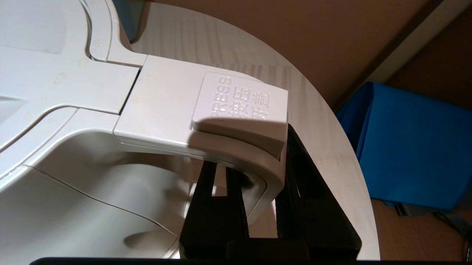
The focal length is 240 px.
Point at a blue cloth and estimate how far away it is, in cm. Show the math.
Location: (408, 131)
Endpoints: (389, 200), (417, 94)
Span in the image = √((417 - 389)² + (200 - 94)²) = 110 px
Physical span ≈ 22.1 cm
Depth = focal length × physical span / span in the image = 240 × 22.1 / 110 = 48.2 cm
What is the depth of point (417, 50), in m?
0.460
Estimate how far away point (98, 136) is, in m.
0.074
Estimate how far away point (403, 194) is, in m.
0.479
